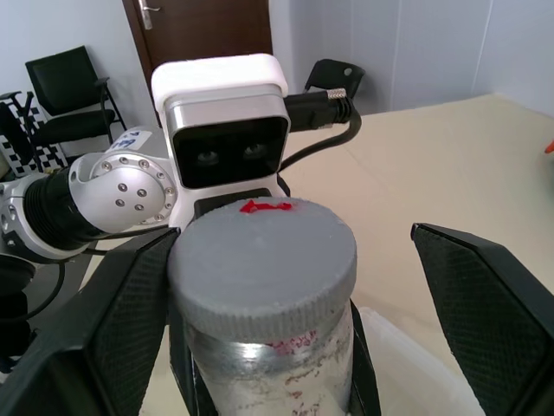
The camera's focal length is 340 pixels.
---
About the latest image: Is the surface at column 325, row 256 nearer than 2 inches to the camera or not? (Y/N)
N
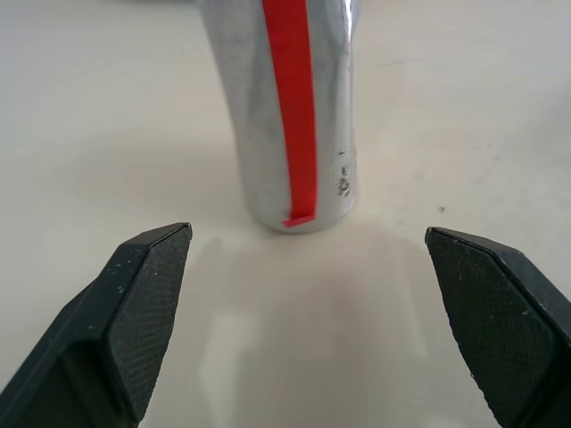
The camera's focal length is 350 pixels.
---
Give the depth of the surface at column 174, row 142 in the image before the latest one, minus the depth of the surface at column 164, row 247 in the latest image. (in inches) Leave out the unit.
1.3
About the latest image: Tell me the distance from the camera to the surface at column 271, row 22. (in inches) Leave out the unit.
3.5
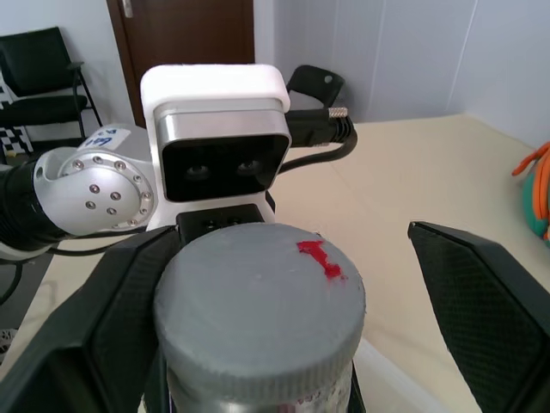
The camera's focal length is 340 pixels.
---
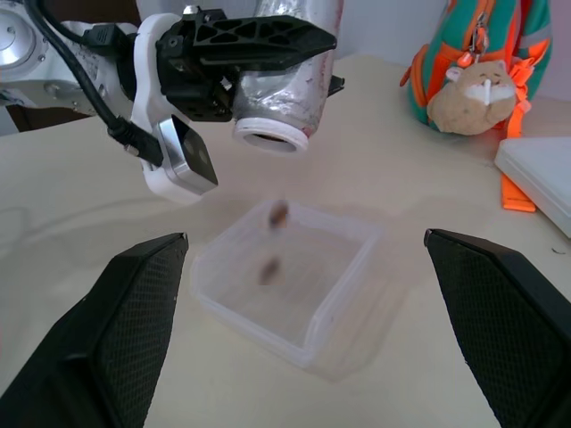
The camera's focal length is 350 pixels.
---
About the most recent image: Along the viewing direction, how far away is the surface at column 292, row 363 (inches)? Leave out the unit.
8.7
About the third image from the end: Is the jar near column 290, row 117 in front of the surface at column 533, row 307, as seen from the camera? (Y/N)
N
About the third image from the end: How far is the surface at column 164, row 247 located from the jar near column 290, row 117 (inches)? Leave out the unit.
2.1
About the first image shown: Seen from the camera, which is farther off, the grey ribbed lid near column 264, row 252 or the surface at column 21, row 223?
surface at column 21, row 223
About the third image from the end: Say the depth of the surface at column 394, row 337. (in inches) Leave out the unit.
4.2
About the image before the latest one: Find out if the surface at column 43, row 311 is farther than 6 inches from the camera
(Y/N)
Y
